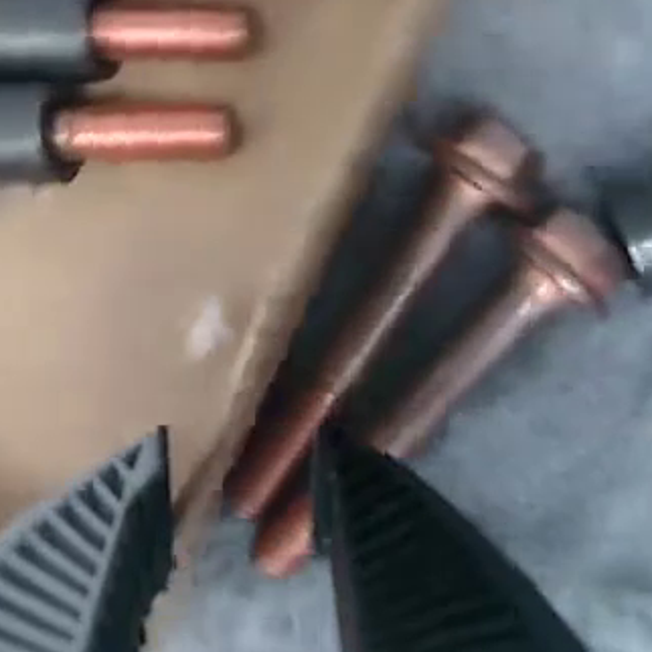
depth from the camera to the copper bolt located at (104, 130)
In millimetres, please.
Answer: Approx. 155 millimetres.
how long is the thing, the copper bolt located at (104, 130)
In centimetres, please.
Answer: Approx. 3.3 centimetres.
